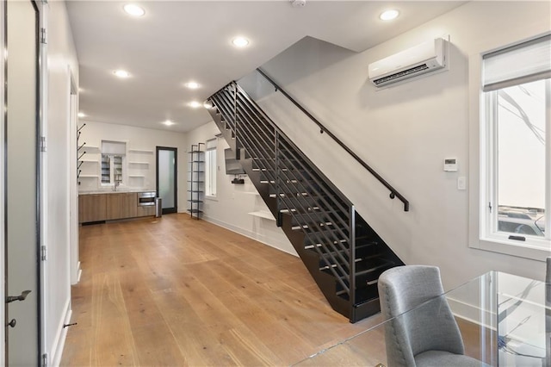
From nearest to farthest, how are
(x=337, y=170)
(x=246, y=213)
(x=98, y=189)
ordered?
1. (x=337, y=170)
2. (x=246, y=213)
3. (x=98, y=189)

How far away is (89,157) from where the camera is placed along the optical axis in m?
7.79

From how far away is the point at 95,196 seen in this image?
7.27 m

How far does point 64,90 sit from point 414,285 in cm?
300

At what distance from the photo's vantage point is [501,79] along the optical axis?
7.64ft

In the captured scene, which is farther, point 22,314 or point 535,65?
point 535,65

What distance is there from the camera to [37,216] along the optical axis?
1543 mm

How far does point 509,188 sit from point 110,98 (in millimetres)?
6501

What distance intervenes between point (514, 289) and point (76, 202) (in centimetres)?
453

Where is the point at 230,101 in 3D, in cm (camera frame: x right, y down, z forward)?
(-80, -145, 482)

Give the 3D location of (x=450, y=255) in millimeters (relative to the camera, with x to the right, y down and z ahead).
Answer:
(1688, 693, 2635)

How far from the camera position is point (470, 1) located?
2.46m

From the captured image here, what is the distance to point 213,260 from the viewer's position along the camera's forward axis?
13.9ft

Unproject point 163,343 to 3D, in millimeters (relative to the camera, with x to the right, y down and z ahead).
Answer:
(-879, 1249, 2139)

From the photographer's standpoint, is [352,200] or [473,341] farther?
[352,200]

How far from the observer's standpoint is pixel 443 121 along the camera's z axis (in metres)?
2.67

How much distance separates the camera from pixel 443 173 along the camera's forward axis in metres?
2.67

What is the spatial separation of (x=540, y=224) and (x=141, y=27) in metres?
4.12

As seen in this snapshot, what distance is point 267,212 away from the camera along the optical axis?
5.27 meters

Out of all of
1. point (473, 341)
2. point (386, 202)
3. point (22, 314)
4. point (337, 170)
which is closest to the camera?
point (22, 314)

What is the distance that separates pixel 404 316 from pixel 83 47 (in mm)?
4252

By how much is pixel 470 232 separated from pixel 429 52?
1.72 meters

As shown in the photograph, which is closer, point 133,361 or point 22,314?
point 22,314
